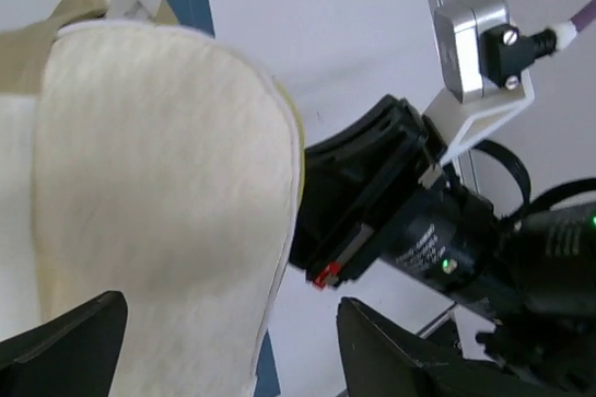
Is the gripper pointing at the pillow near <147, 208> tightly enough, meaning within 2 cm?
nope
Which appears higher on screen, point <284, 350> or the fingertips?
the fingertips
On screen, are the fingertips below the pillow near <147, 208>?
yep
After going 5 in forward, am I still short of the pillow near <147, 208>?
nope
